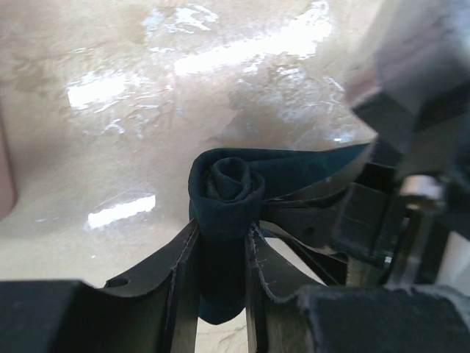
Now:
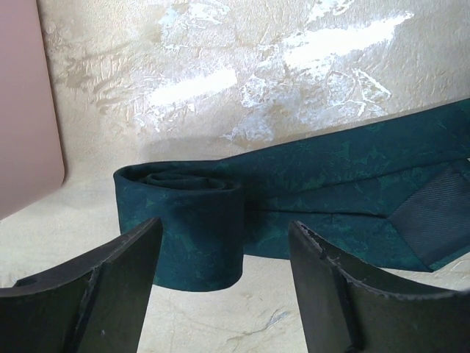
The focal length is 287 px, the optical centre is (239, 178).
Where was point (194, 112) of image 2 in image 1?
[182, 116]
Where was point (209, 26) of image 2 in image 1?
[197, 32]
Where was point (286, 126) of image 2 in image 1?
[271, 126]
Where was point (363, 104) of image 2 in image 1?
[331, 104]
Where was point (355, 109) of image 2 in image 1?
[326, 108]
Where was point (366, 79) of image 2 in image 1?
[333, 84]
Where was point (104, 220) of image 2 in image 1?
[70, 246]
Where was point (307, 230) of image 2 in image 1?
on the gripper
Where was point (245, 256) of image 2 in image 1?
hidden
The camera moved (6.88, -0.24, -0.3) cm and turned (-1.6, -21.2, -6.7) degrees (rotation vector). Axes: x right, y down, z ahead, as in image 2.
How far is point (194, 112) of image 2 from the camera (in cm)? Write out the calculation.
Same point in image 1: (182, 116)
Lens distortion: small
Without the rotation = (182, 116) rotated by (1.6, 21.2, 6.7) degrees = (297, 107)
Shift in x = 297 − 194 = 103 px
Pixels from centre = 297 − 239 = 58 px
Depth = (focal length × move right − pixels from centre × move ahead) / shift = (287 × 6.88 − 58 × (-0.3)) / 103 = (1974.56 − (-17.4)) / 103 = 1991.96 / 103 = 19.3 cm
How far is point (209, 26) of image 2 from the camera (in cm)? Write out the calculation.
Same point in image 1: (197, 32)
Lens distortion: small
Without the rotation = (197, 32) rotated by (1.6, 21.2, 6.7) degrees = (323, 20)
Shift in x = 323 − 209 = 114 px
Pixels from centre = 323 − 239 = 84 px
Depth = (focal length × move right − pixels from centre × move ahead) / shift = (287 × 6.88 − 84 × (-0.3)) / 114 = (1974.56 − (-25.2)) / 114 = 1999.76 / 114 = 17.5 cm
